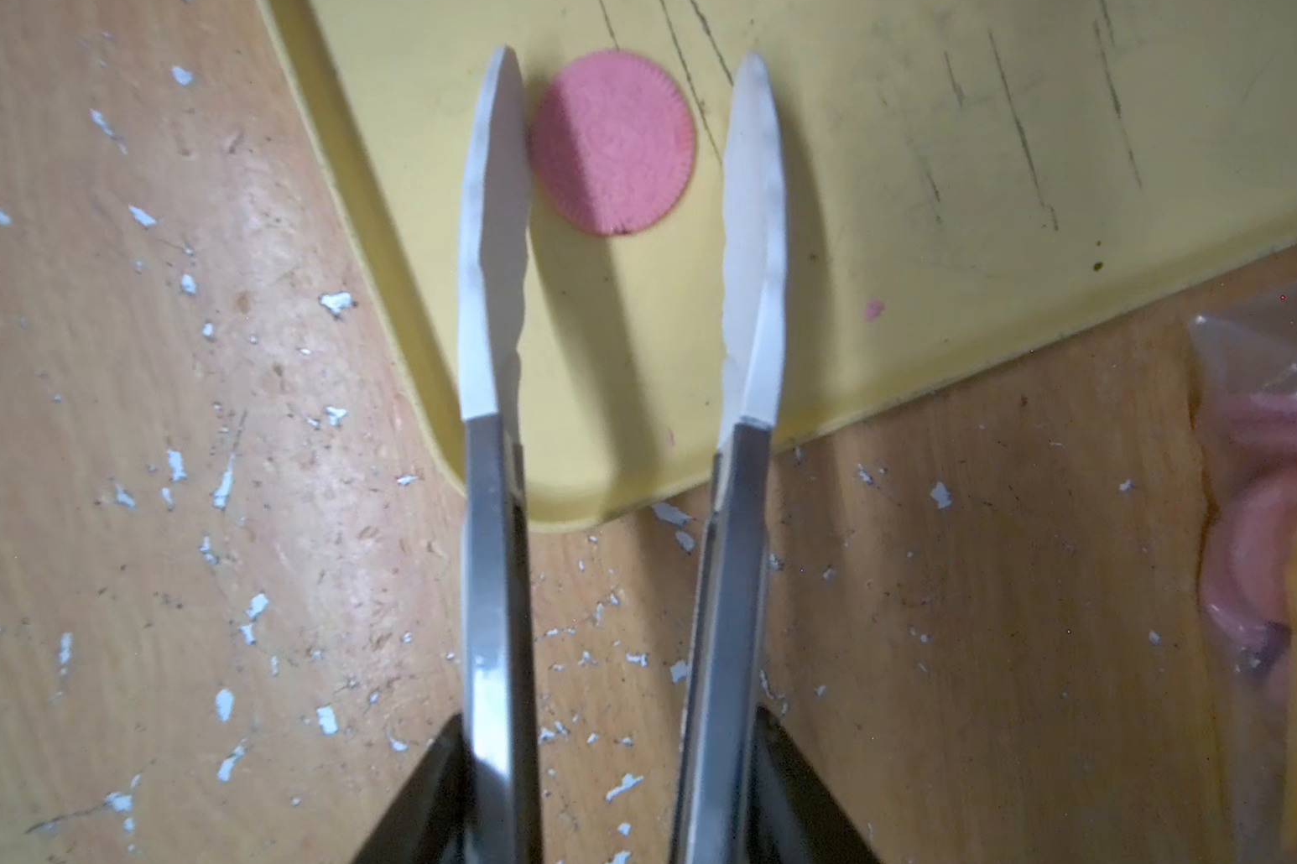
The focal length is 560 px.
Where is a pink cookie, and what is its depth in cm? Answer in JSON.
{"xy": [610, 132], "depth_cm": 14.8}
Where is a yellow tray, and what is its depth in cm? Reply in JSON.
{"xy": [1080, 111], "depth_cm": 15.6}
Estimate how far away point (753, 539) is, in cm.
8.1
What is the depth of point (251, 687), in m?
0.162
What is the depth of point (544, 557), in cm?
16.2
